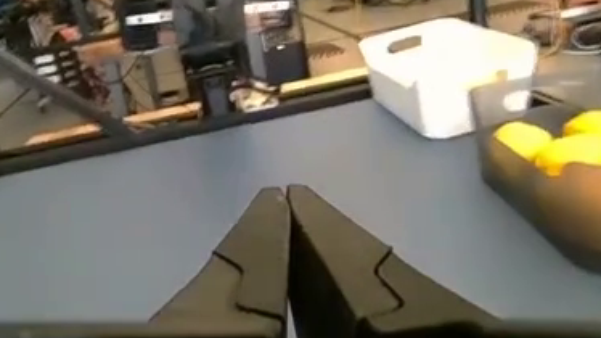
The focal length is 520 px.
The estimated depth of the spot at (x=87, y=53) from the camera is 202.8 centimetres.
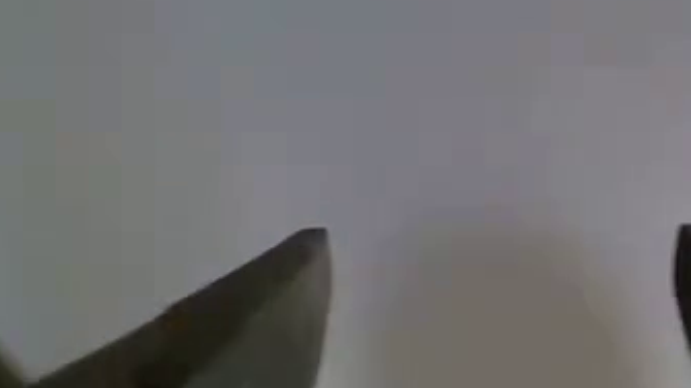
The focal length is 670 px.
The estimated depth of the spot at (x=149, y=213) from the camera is 18.8 centimetres.
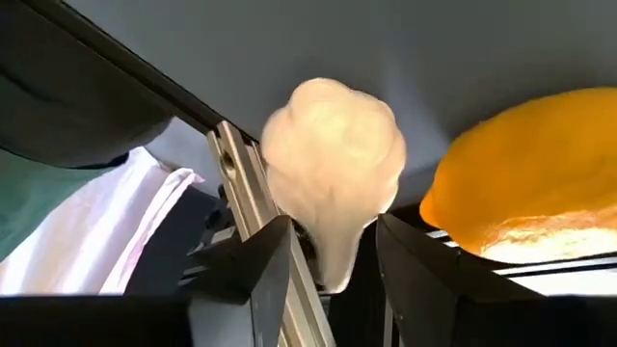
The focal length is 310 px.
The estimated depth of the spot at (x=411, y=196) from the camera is 18.5 centimetres.
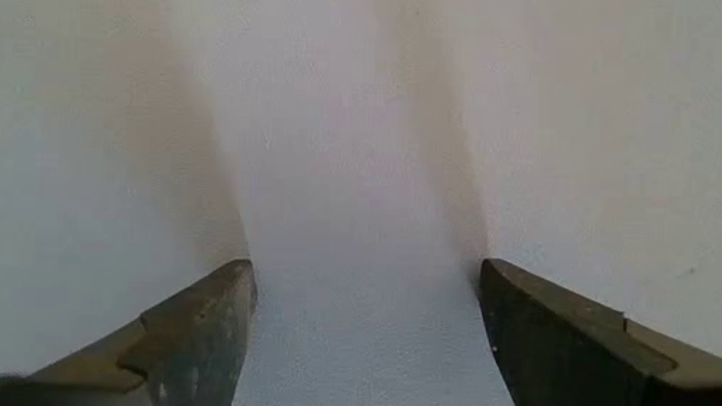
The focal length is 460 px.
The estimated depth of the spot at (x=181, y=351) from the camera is 6.2 centimetres.
